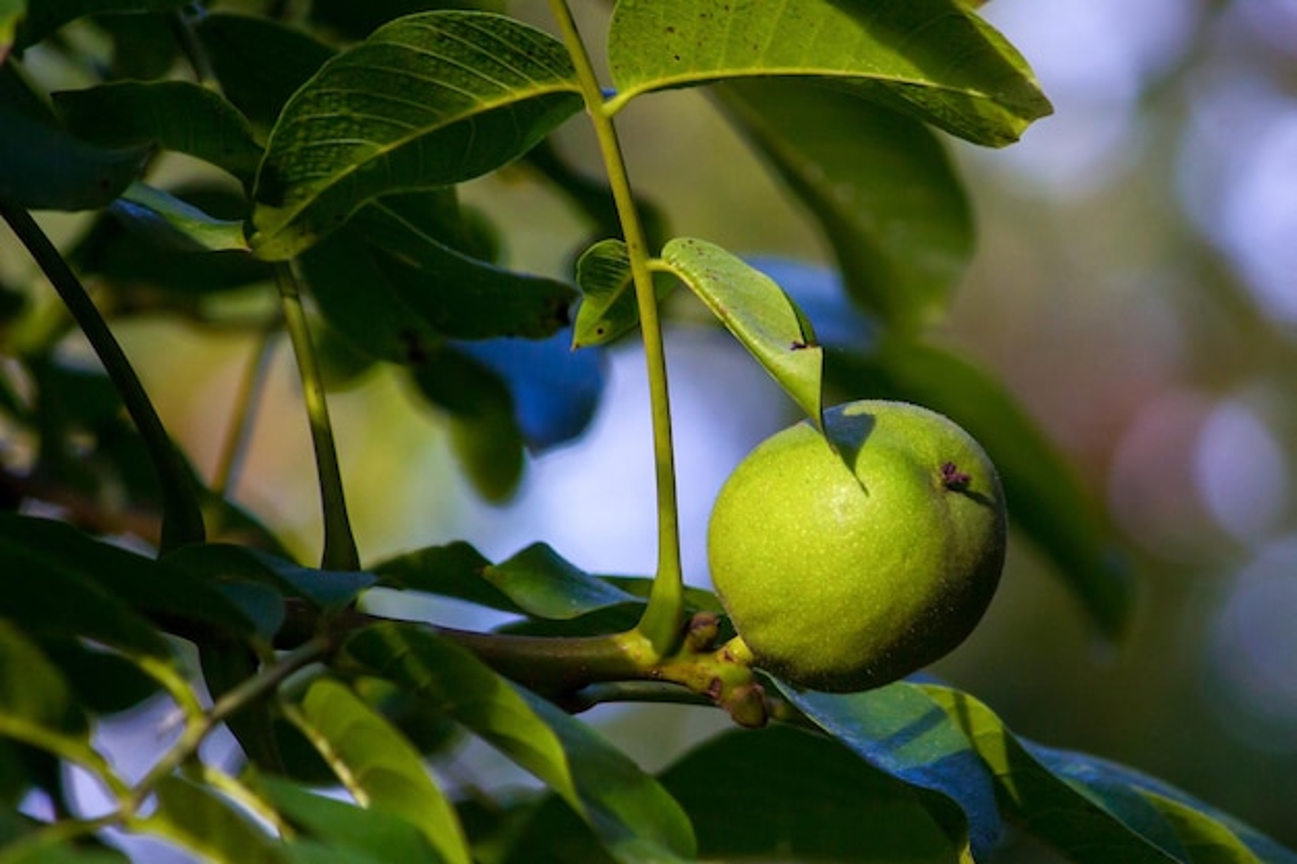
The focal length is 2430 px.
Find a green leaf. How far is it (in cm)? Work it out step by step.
Pixel: (407, 121)
Edges: (257, 195), (556, 42)
Apparent size = sqrt((556 - 257)^2 + (195 - 42)^2) = 336 px
Actual size: about 5.4 cm
Depth = focal length * actual size / apparent size = 2430 * 5.4 / 336 = 39.1 cm
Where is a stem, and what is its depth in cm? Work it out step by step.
Pixel: (320, 429)
Edges: (286, 266), (347, 568)
Apparent size = sqrt((347 - 286)^2 + (568 - 266)^2) = 308 px
Actual size: about 5.3 cm
Depth = focal length * actual size / apparent size = 2430 * 5.3 / 308 = 41.8 cm
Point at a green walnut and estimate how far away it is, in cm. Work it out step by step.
Pixel: (858, 545)
Edges: (736, 628), (985, 456)
Apparent size = sqrt((985 - 736)^2 + (628 - 456)^2) = 303 px
Actual size: about 4.7 cm
Depth = focal length * actual size / apparent size = 2430 * 4.7 / 303 = 37.7 cm
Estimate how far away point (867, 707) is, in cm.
41.2
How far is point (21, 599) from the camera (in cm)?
32.9
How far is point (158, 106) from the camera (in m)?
0.40
